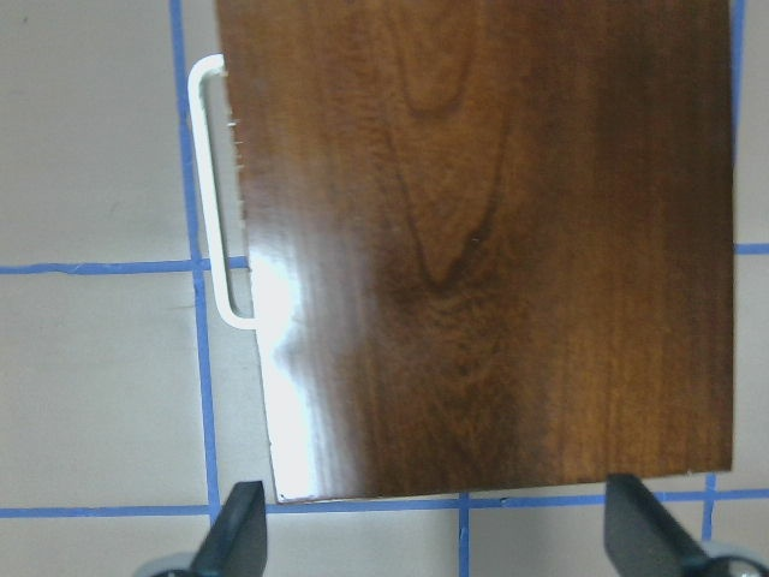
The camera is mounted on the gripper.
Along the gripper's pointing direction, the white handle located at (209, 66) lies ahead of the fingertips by 22.1 cm.
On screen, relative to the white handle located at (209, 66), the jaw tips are lower.
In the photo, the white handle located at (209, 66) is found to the left of the gripper.
